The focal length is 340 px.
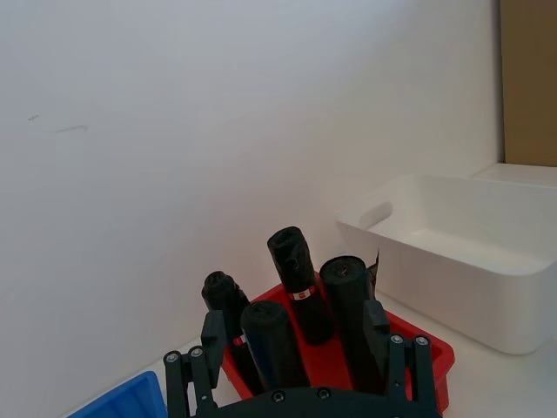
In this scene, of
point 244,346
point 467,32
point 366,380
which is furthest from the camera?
point 467,32

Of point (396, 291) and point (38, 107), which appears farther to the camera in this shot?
point (396, 291)

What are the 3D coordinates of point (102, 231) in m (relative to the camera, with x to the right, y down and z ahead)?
(-0.231, 0.035, 0.443)

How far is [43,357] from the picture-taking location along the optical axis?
1.423 feet

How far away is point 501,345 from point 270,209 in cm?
35.2

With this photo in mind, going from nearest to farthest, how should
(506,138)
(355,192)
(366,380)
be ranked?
(366,380) < (355,192) < (506,138)

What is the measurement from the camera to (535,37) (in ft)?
2.267

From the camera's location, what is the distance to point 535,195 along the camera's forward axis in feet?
1.475

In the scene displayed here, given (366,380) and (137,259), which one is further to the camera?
(137,259)

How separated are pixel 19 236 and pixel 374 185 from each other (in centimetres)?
56.2

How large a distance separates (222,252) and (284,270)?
0.165 m

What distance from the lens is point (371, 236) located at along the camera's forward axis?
1.506 feet

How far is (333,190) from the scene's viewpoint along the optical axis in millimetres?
619

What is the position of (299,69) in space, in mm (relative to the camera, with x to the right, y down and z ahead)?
(31, -214, 543)

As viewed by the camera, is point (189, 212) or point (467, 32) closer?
point (189, 212)

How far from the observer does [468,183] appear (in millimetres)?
522

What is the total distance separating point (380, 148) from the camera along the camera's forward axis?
65.6 cm

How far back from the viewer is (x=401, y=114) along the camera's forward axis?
66.6cm

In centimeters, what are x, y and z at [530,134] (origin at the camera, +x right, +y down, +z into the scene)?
(56.0, -15.6, 76.0)

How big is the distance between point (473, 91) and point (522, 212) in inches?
15.83

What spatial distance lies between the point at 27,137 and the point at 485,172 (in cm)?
88.9

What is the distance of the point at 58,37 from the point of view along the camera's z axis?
387mm

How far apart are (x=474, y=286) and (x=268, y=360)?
0.733 ft
